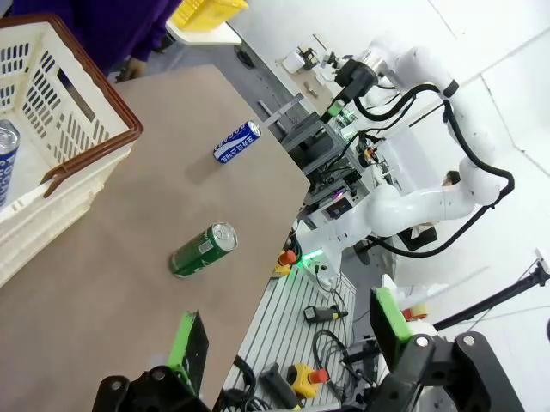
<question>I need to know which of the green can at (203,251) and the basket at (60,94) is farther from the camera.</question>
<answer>That would be the green can.</answer>
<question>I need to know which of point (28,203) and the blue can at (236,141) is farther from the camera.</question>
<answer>That would be the blue can at (236,141).</answer>
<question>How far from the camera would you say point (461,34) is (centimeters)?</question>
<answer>Around 264.1cm.</answer>
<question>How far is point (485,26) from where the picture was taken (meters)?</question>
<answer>The camera is 2.472m from point (485,26).</answer>
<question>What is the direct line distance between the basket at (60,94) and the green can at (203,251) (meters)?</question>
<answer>My estimate is 0.305m.</answer>
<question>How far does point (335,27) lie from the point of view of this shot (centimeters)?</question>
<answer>It's roughly 299.7cm from the lens.</answer>
